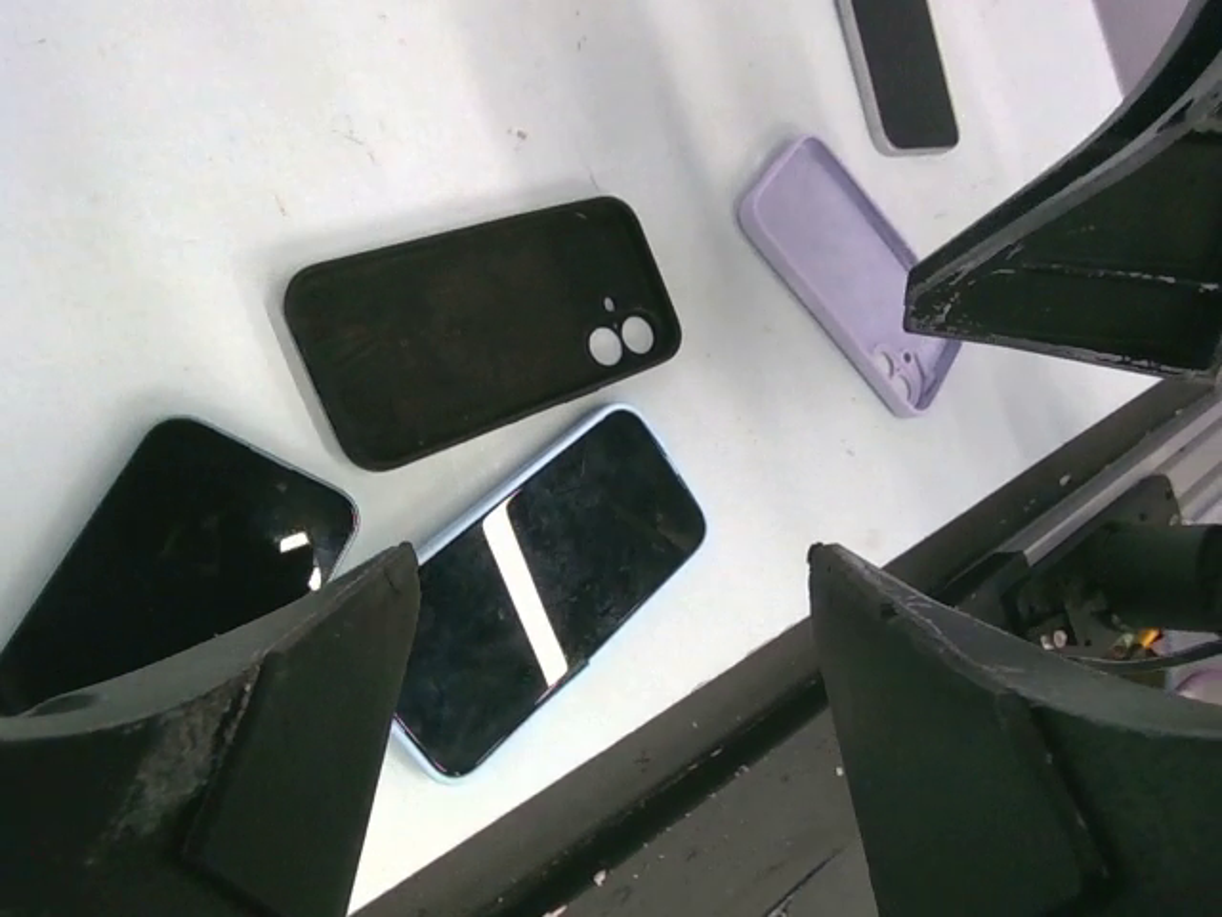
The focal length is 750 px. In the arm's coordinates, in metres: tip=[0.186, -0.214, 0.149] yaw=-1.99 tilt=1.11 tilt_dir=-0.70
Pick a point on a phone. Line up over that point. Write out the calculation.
Phone: at (531, 581)
Where the gripper would land: (434, 566)
Error right in the image ≈ 0.037 m
Error up in the image ≈ -0.005 m
Image right, in the arm's axes = (cos(yaw), sin(yaw)) = (cos(-1.99), sin(-1.99)) = (-0.407, -0.913)
Image up, in the arm's axes = (-sin(yaw), cos(yaw)) = (0.913, -0.407)
Move = error right × image right + error up × image up = 0.037 × (-0.407, -0.913) + (-0.005) × (0.913, -0.407) = (-0.020, -0.032) m
New position = tip + move = (0.186, -0.214) + (-0.020, -0.032) = (0.166, -0.246) m
Length of the move = √((-0.020)² + (-0.032)²) = 0.038 m
Lined up before moving (within 0.02 m)? 0.038 ≥ 0.02, so no
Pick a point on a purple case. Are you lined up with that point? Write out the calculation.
Purple case: at (808, 218)
Where the gripper would land: (434, 566)
Error right in the image ≈ 0.192 m
Error up in the image ≈ 0.180 m
Image right, in the arm's axes = (cos(yaw), sin(yaw)) = (cos(-1.99), sin(-1.99)) = (-0.407, -0.913)
Image up, in the arm's axes = (-sin(yaw), cos(yaw)) = (0.913, -0.407)
Move = error right × image right + error up × image up = 0.192 × (-0.407, -0.913) + 0.180 × (0.913, -0.407) = (0.086, -0.249) m
New position = tip + move = (0.186, -0.214) + (0.086, -0.249) = (0.272, -0.463) m
Length of the move = √(0.086² + (-0.249)²) = 0.263 m
Lined up (within 0.02 m)? 0.263 ≥ 0.02, so no
